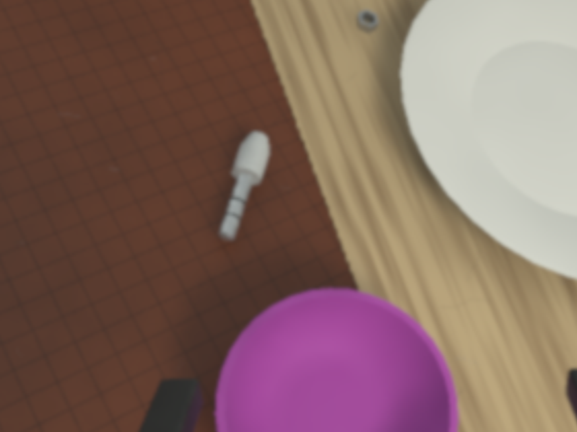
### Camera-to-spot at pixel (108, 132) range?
about 11.3 inches

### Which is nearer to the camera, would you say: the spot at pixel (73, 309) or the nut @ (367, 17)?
the spot at pixel (73, 309)

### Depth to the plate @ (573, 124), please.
about 12.5 inches

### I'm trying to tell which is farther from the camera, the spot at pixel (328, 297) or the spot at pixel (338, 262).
the spot at pixel (338, 262)

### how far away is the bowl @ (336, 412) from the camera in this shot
about 9.4 inches

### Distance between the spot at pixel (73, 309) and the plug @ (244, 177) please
about 3.3 inches

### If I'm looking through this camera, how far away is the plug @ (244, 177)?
about 10.8 inches

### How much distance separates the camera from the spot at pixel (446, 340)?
about 10.3 inches

